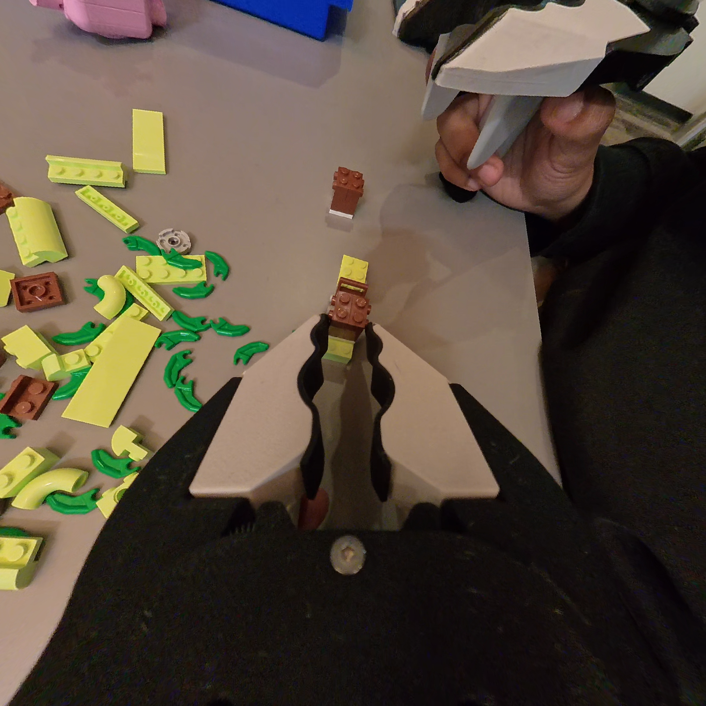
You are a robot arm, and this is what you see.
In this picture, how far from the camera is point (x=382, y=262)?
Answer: roughly 198mm
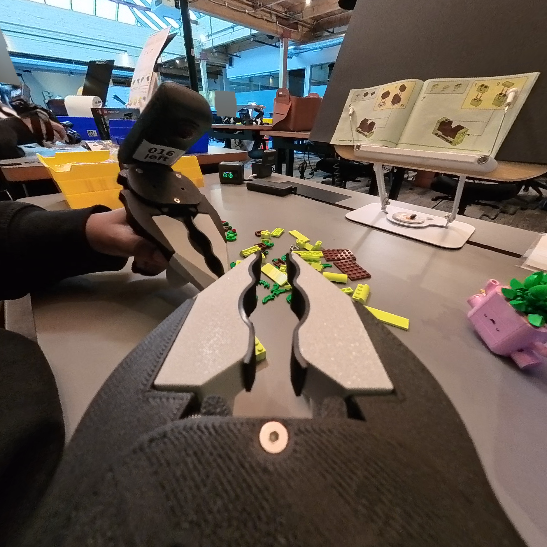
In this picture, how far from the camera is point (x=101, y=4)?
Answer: roughly 5009mm
